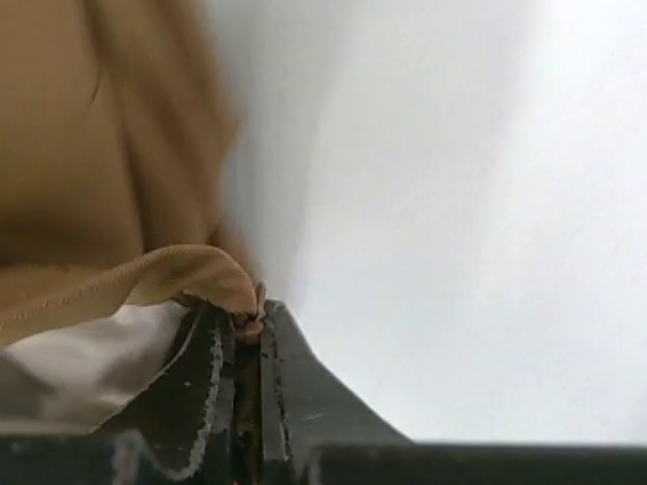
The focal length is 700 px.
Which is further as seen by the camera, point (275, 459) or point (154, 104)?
point (154, 104)

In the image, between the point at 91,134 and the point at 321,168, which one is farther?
the point at 321,168

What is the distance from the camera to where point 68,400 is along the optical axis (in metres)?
0.183

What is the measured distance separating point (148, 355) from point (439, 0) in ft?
0.399

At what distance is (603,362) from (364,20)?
5.15 inches

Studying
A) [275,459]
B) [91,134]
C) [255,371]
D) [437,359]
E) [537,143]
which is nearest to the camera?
[275,459]

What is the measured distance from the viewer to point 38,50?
177mm

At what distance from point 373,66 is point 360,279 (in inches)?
2.51

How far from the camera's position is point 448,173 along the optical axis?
0.677 ft

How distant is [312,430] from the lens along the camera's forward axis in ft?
0.269

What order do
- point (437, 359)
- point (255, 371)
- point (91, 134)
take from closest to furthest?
point (255, 371)
point (91, 134)
point (437, 359)

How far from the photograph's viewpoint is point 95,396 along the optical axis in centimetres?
18.2

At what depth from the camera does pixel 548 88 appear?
19.9cm

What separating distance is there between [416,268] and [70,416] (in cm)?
11.0

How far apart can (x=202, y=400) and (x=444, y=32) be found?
138mm

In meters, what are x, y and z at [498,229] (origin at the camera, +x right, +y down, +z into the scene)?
(0.051, -0.004, 0.213)

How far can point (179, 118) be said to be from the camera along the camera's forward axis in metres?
0.191

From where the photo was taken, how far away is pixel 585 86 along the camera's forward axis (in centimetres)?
19.9

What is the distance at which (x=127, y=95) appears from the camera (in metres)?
0.187

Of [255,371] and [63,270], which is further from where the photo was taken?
[63,270]

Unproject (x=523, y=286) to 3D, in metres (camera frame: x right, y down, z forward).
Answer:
(0.060, 0.013, 0.219)

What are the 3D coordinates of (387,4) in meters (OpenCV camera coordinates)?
(0.017, -0.064, 0.190)
